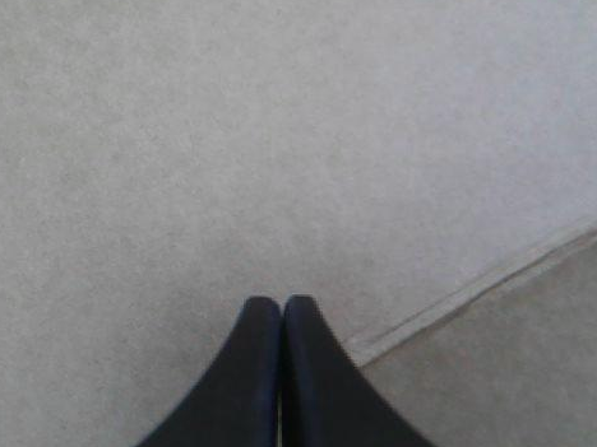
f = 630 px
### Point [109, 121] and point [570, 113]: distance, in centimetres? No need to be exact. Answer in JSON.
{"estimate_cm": 11}

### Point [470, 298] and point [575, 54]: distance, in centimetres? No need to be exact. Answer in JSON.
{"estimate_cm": 6}

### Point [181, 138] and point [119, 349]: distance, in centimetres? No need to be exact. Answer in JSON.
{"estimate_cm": 6}

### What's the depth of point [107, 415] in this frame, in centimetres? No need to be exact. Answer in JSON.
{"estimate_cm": 17}

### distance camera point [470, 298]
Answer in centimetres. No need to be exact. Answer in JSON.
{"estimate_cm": 15}

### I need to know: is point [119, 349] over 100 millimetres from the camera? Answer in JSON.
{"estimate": true}

